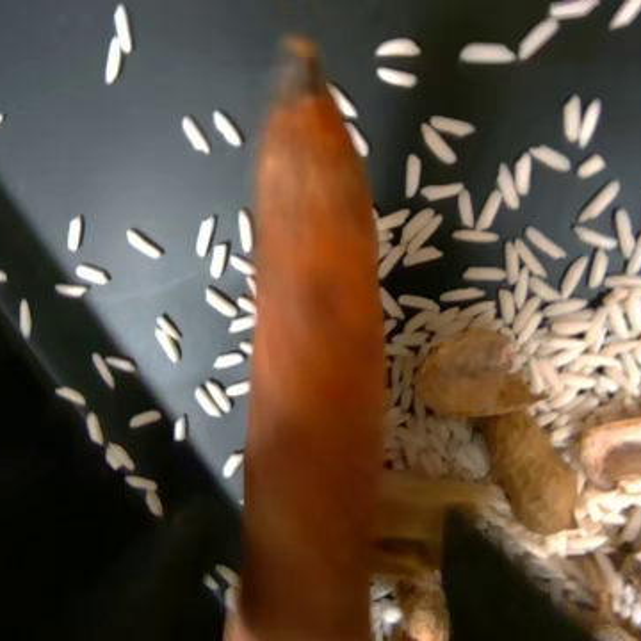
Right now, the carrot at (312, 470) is 0.8 inches from the gripper tips.
